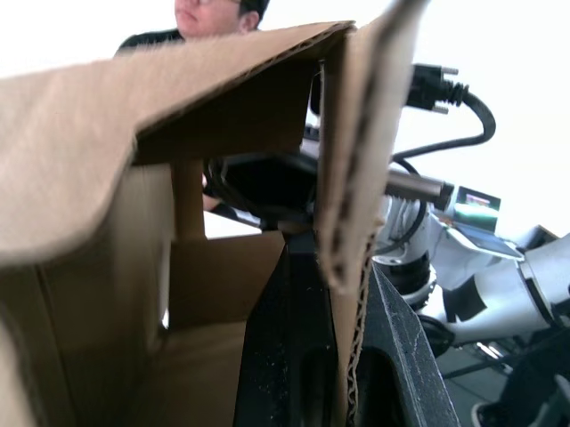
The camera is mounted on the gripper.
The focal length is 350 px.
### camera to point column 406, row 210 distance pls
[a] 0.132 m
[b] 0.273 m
[b] 0.273 m

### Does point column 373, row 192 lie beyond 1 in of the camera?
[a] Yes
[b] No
[a] Yes

